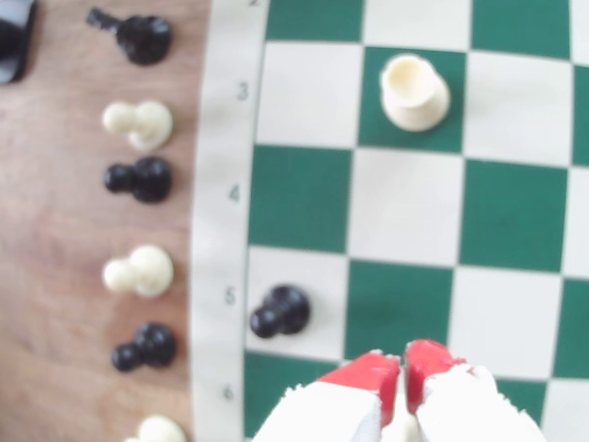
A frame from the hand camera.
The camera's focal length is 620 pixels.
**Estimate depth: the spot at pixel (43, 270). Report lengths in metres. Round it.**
0.25 metres

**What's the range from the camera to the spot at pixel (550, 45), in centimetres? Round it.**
19 centimetres

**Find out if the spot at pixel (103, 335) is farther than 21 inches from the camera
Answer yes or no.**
No

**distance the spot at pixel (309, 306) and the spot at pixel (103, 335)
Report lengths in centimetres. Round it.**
9 centimetres

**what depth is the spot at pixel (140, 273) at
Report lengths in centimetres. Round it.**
21 centimetres

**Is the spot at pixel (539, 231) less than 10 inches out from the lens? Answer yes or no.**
Yes

